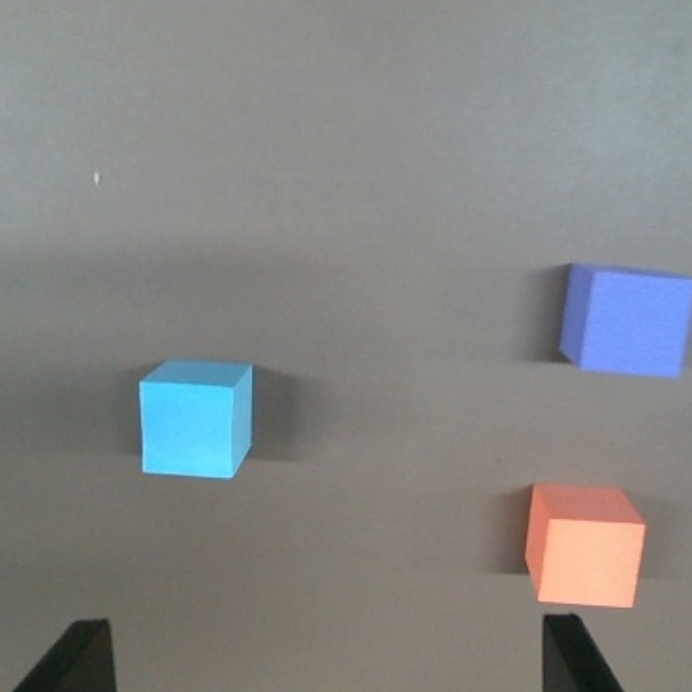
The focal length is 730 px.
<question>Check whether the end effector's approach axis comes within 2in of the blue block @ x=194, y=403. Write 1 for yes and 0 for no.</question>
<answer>0</answer>
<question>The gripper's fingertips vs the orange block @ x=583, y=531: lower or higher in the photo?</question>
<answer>In the photo, the gripper's fingertips appear lower than the orange block @ x=583, y=531.</answer>
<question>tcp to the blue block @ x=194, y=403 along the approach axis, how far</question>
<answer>Something like 28.7cm.</answer>
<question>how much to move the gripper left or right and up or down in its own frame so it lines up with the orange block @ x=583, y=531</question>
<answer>You'd move 14.5cm to the right and 8.0cm down.</answer>
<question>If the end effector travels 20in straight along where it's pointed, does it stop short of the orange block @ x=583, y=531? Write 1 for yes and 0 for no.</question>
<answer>0</answer>
